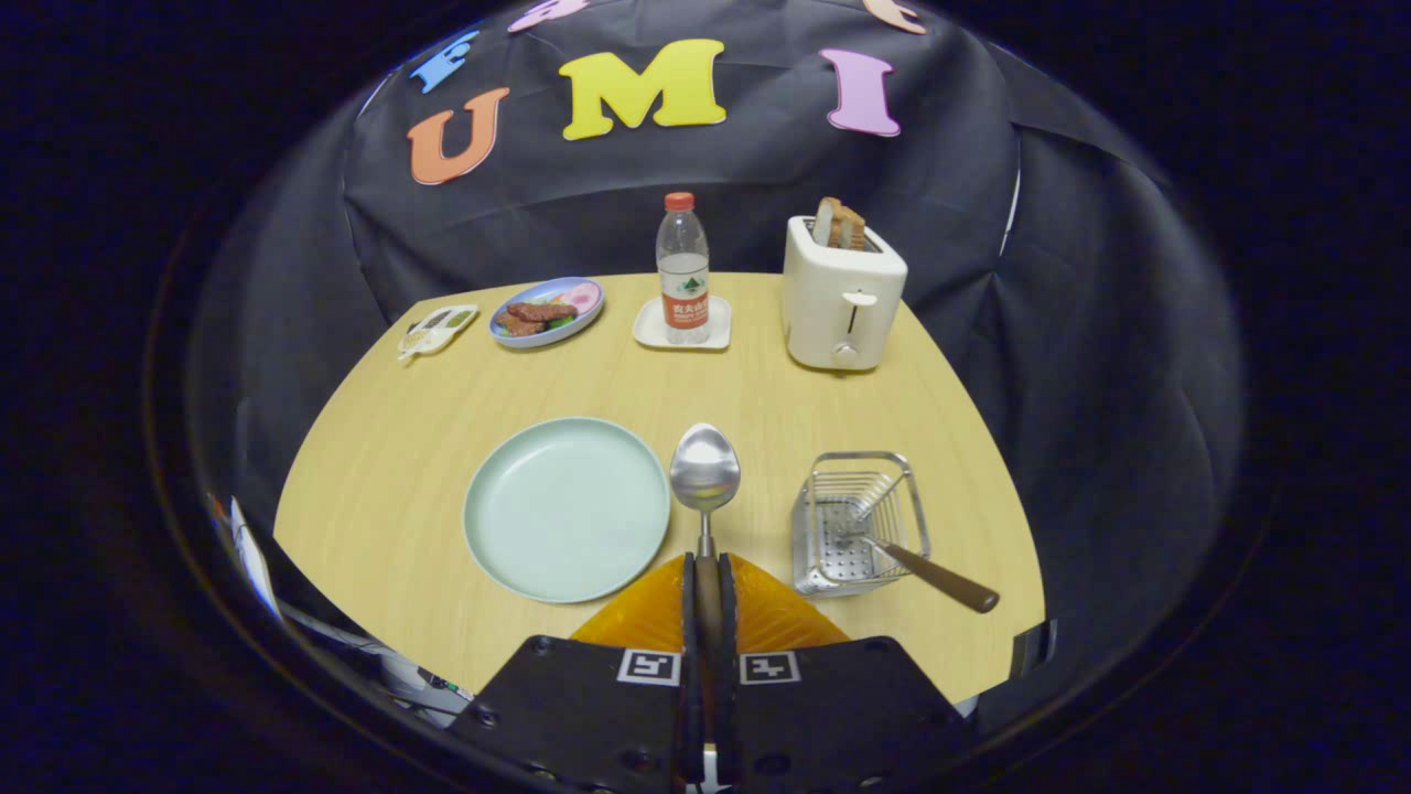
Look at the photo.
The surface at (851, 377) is 0 in above the table.
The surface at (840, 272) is 6 in above the table.
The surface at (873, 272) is 7 in above the table.
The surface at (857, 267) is 7 in above the table.
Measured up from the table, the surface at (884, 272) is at 7 in.
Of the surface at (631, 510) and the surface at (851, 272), the surface at (851, 272) is higher.
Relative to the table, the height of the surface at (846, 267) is 7 in.
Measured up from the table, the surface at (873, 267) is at 7 in.
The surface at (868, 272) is 7 in above the table.
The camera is 12 in above the table.
